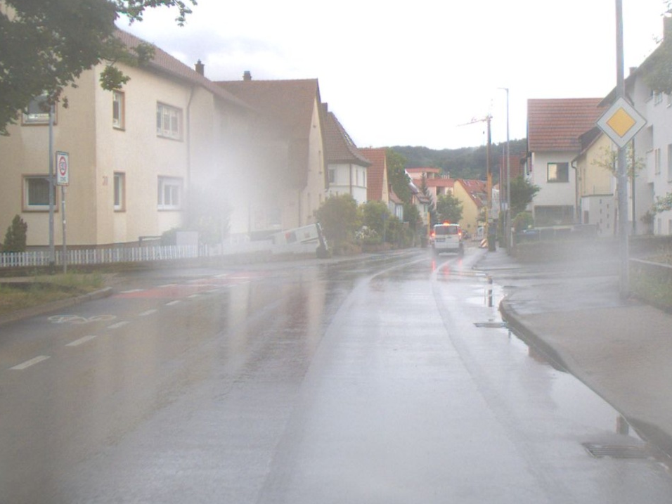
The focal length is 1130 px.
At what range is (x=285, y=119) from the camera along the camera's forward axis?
237 ft

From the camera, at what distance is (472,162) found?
59.1 feet

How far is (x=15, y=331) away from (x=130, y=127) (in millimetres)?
27882

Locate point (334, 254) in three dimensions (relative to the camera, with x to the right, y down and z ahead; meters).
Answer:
(-0.10, 0.13, 65.80)

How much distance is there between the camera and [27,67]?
1590cm

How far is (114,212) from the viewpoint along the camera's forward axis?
40.1 m

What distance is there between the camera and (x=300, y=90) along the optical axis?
7389 cm

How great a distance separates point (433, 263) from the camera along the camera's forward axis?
6750 centimetres

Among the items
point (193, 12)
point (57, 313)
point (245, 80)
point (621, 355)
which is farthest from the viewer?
point (245, 80)

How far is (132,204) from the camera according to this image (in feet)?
138

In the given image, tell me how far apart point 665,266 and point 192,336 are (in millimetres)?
34730

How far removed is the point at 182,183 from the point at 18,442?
1634 inches

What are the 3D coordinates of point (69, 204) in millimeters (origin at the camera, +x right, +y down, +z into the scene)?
(-8996, -1548, 38701)

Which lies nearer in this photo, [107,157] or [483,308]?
[483,308]

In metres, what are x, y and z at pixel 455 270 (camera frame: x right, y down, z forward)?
(7.14, 1.05, 67.38)

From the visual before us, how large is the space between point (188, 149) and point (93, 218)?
11.4 metres

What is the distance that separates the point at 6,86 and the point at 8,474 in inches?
360

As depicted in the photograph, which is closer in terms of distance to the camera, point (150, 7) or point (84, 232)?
point (150, 7)

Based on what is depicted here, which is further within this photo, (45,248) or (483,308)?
(45,248)

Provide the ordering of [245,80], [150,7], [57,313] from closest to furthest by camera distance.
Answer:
1. [150,7]
2. [57,313]
3. [245,80]

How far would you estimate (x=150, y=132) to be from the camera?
44097 mm

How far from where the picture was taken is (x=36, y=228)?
38.9m

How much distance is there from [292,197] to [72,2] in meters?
56.5
